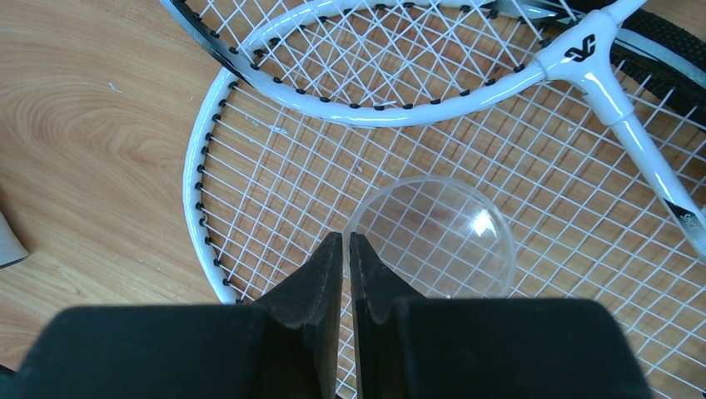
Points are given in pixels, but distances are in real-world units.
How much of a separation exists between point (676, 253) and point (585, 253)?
32 mm

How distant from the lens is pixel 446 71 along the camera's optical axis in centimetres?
12.9

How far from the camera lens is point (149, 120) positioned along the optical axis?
0.162 m

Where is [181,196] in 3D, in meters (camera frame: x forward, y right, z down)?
(0.170, -0.080, 0.000)

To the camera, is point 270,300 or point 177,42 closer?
point 270,300

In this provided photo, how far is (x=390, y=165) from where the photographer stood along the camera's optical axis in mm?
149

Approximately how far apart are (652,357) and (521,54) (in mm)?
138

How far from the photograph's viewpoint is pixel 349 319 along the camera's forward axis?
0.561 feet

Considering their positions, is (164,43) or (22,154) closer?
(164,43)

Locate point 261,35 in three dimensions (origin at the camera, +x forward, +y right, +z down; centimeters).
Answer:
(13.6, -3.3, -6.2)

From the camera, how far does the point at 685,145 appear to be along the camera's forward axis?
0.127m

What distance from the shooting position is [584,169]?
0.446 ft

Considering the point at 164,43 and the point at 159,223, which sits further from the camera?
the point at 159,223

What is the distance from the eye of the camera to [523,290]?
0.153 metres

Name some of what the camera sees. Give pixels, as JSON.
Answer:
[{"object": "clear round cap", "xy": [433, 237]}, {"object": "racquet strings", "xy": [275, 191]}]

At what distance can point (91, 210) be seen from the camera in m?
0.181

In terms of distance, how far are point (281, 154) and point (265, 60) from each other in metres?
0.039

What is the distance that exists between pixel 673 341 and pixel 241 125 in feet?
0.661
